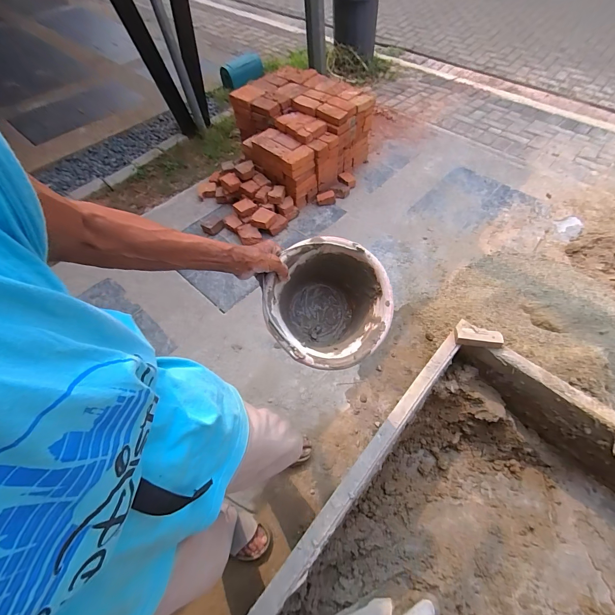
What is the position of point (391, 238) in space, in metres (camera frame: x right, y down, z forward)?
(0.427, -0.354, 1.586)

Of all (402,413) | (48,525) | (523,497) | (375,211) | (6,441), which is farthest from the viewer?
(375,211)

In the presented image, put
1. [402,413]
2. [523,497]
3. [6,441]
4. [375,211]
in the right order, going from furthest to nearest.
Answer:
1. [375,211]
2. [523,497]
3. [402,413]
4. [6,441]

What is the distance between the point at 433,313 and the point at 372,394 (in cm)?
44.6

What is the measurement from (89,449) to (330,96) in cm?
184.5

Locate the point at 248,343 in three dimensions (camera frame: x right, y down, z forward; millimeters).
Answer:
(-243, 150, 1344)

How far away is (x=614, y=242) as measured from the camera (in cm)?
137.4

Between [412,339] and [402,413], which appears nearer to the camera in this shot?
[402,413]

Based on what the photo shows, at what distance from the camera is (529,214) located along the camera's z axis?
1.578 meters

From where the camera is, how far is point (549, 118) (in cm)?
206.4

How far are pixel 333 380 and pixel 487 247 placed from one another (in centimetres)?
100.2

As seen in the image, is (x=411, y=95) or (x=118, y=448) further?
(x=411, y=95)

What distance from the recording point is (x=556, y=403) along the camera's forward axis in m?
0.877

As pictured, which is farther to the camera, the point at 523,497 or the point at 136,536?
the point at 523,497

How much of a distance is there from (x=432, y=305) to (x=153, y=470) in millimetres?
1249

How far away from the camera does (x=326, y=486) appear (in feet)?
3.440

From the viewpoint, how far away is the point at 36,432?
0.178m

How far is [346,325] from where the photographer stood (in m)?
0.760

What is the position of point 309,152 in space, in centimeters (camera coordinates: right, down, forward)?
(1.3, -75.8, 153.1)

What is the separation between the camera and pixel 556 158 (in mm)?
1789

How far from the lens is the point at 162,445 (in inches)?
14.15

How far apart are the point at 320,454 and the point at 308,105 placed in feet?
5.329

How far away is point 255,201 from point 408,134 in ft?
3.718
